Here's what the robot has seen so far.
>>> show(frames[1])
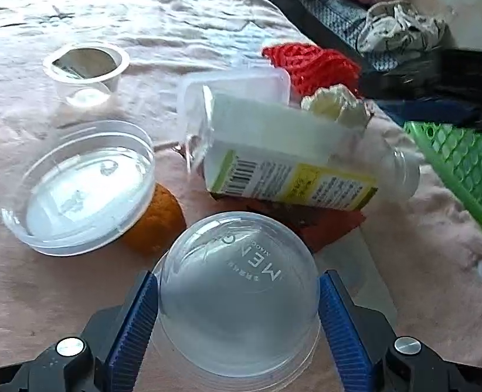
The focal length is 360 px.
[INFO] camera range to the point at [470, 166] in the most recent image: 18.7 inches.
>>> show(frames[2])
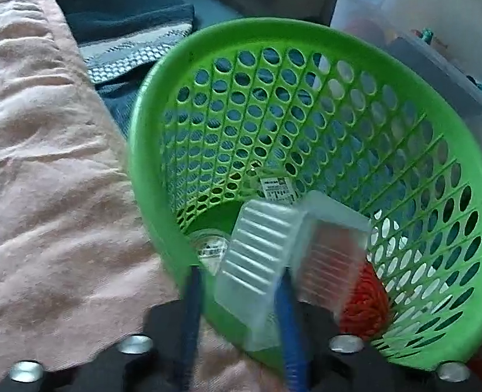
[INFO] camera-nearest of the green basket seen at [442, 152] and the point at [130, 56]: The green basket seen at [442, 152].
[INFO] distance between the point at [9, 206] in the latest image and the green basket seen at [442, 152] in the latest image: 12.5 inches.
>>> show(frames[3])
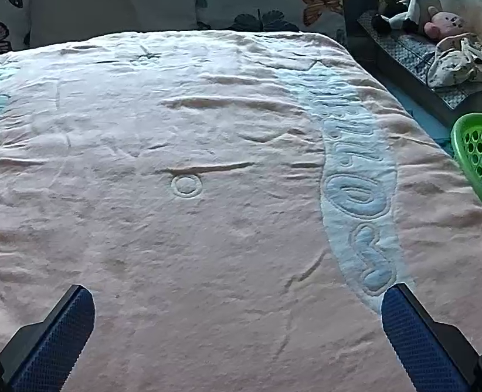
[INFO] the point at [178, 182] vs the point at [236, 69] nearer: The point at [178, 182].
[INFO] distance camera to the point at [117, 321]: 7.8 inches.
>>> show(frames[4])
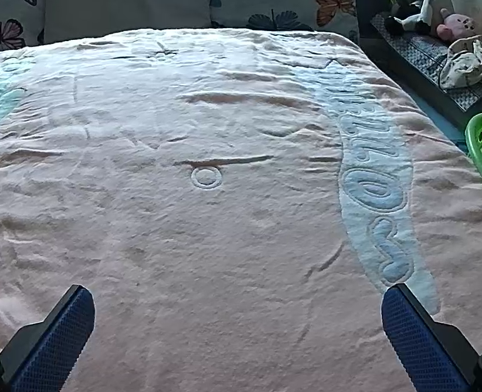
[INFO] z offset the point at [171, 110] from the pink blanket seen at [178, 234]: 4.9 inches.
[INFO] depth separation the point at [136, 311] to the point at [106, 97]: 7.6 inches.
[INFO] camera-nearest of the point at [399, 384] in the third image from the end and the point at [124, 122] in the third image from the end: The point at [399, 384] in the third image from the end.
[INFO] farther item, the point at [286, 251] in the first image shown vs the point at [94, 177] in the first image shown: The point at [94, 177] in the first image shown.
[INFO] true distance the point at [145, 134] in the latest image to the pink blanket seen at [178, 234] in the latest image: 5.2 inches.
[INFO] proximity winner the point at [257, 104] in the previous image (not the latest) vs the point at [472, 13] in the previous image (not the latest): The point at [257, 104] in the previous image (not the latest).
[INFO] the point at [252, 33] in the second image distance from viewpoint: 10.0 inches.
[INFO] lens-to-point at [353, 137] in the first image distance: 9.3 inches.
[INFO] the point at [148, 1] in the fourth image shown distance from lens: 40.5 inches.
